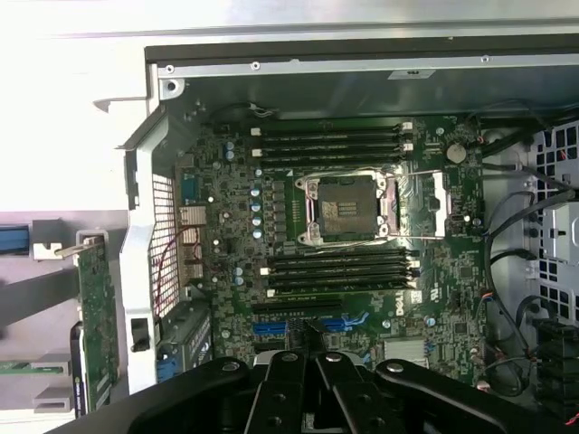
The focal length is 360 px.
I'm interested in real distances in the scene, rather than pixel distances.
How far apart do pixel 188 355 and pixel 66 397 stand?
0.19m

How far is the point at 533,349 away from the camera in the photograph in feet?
1.11

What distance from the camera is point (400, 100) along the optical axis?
0.31 m

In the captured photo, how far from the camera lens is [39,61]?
1.191 ft

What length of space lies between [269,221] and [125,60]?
0.20 metres

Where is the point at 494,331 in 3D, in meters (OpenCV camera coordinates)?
(0.220, 0.118, 0.377)

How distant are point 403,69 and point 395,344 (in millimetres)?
267

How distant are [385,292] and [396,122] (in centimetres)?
17.2

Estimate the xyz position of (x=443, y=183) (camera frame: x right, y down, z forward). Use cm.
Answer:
(13.4, -3.3, 30.7)

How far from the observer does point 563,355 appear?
0.30m

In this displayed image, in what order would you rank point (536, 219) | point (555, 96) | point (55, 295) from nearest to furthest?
point (555, 96), point (55, 295), point (536, 219)

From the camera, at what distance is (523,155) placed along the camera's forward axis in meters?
0.38

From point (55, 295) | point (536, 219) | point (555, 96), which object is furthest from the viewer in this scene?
point (536, 219)

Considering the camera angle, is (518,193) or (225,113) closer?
(225,113)

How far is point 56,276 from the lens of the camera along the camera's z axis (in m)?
0.34

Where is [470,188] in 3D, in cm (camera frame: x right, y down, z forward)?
(18.7, -3.4, 36.4)

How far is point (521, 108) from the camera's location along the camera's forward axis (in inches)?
13.67

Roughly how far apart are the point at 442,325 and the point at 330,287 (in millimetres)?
125

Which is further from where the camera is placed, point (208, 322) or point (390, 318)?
point (390, 318)

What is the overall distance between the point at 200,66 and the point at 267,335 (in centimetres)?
26.1

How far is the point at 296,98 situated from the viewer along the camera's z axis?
0.920 feet

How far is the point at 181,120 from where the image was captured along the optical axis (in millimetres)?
251

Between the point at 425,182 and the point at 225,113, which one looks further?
the point at 425,182
